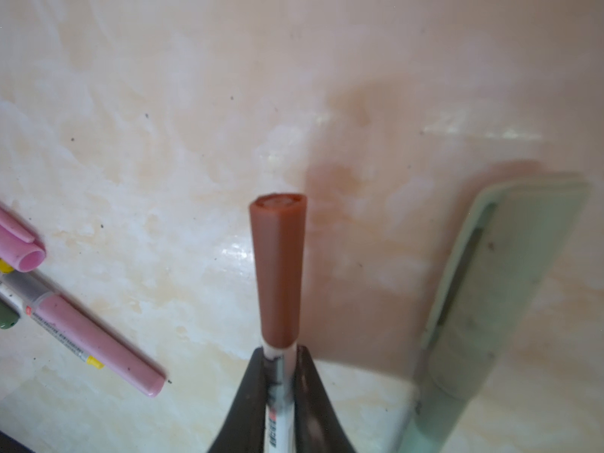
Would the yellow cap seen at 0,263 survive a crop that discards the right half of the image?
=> Yes
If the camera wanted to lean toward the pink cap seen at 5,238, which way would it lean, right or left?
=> Left
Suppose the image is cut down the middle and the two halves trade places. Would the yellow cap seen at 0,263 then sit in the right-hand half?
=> Yes
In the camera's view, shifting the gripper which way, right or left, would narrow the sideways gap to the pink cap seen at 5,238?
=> Left
